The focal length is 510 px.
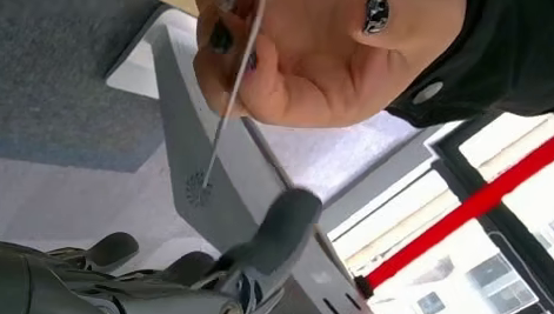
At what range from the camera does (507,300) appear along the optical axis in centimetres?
326.5

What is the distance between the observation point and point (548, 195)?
3.251 meters

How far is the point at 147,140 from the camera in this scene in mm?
1910

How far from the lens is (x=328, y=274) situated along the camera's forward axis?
4.143 feet

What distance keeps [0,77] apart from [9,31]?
0.164 meters

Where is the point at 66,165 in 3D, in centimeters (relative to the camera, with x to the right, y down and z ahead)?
(-77.5, 3.1, 177.2)

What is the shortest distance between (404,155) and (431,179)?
272mm

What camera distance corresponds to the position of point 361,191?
142.69 inches

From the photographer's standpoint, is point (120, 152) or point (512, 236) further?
point (512, 236)

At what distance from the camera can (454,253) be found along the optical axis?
11.423 feet

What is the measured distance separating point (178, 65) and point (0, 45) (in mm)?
475

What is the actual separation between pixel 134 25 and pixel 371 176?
8.103 ft

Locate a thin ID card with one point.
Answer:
(238,82)

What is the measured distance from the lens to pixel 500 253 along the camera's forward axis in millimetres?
3334

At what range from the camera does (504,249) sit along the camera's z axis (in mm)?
3241

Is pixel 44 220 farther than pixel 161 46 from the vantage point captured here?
Yes

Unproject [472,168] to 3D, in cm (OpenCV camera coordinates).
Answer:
(121.5, 7.5, 346.2)

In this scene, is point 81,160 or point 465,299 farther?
point 465,299
